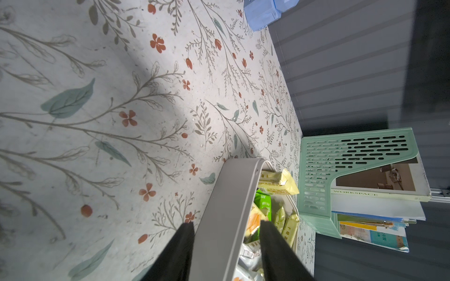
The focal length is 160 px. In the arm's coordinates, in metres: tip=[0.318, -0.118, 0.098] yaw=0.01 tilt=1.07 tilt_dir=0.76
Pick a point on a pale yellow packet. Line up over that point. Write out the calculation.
Pale yellow packet: at (277, 183)
Going straight down, the gripper lands at: (152, 209)
Offset right in the image ≈ 0.133 m
Offset up in the image ≈ 0.017 m
Image right, in the arm's axes = (cos(yaw), sin(yaw)) = (cos(0.01), sin(0.01)) = (1.000, 0.010)
Image up, in the arm's axes = (-sin(yaw), cos(yaw)) = (-0.010, 1.000)
Move = offset right × image right + offset up × image up = 0.133 × (1.000, 0.010) + 0.017 × (-0.010, 1.000) = (0.133, 0.018) m
Goal = tip + move = (0.318, -0.118) + (0.133, 0.018) = (0.451, -0.100) m
Length of the move = √(0.133² + 0.018²) = 0.134 m
Lined up before moving (within 0.02 m)? 0.134 ≥ 0.02, so no
